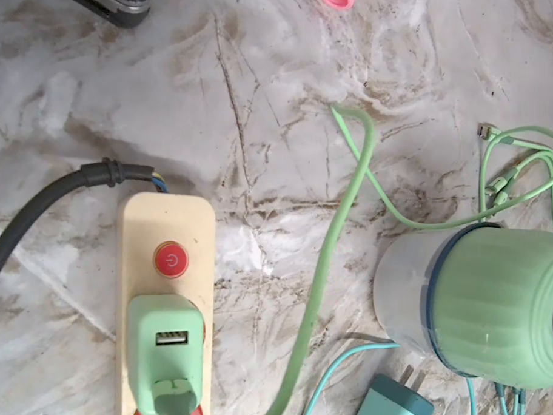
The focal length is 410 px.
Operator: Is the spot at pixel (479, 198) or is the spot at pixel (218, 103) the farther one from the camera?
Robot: Seen from the camera, of the spot at pixel (479, 198) and the spot at pixel (218, 103) the further one is the spot at pixel (479, 198).
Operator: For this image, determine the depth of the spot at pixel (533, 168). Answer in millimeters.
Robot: The distance between the camera and the spot at pixel (533, 168) comes out to 380 millimetres.
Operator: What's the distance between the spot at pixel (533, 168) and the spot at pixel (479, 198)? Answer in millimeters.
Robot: As the crow flies, the spot at pixel (533, 168) to the spot at pixel (479, 198) is 78 millimetres.
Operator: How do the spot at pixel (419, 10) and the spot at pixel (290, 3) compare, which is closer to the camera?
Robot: Comparing how far the spot at pixel (419, 10) and the spot at pixel (290, 3) are from the camera, the nearer is the spot at pixel (290, 3).
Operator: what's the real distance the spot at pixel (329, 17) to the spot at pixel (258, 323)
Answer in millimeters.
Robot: The estimated distance from the spot at pixel (258, 323) to the spot at pixel (329, 17) is 192 millimetres.
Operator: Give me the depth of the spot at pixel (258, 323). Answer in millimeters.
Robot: In camera coordinates, the spot at pixel (258, 323) has a depth of 255 millimetres.
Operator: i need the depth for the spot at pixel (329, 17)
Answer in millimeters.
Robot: The depth of the spot at pixel (329, 17) is 285 millimetres.
